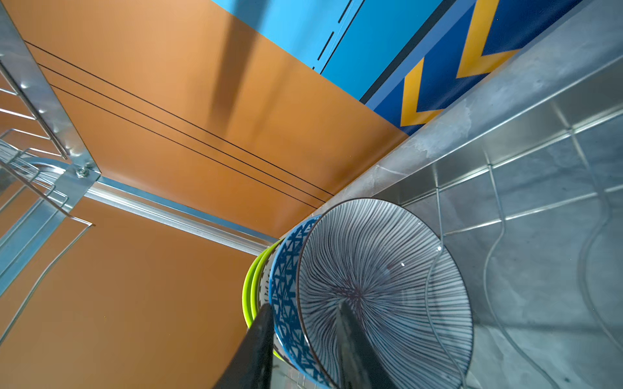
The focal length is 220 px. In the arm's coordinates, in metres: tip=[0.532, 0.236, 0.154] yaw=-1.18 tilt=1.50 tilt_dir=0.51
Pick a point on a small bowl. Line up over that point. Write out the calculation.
Small bowl: pixel (368, 277)
Going straight down, the gripper lands at: (461, 365)
Error right in the image ≈ -0.021 m
Error up in the image ≈ 0.053 m
Image right, in the arm's axes = (cos(yaw), sin(yaw)) = (cos(-1.18), sin(-1.18)) = (0.381, -0.925)
Image up, in the arm's axes = (-sin(yaw), cos(yaw)) = (0.925, 0.381)
Move = error right × image right + error up × image up = -0.021 × (0.381, -0.925) + 0.053 × (0.925, 0.381) = (0.041, 0.040) m
Goal = tip + move = (0.532, 0.236) + (0.041, 0.040) = (0.573, 0.276) m
Distance to move = √(0.041² + 0.040²) = 0.057 m
Already lined up (within 0.02 m)? 0.057 ≥ 0.02, so no
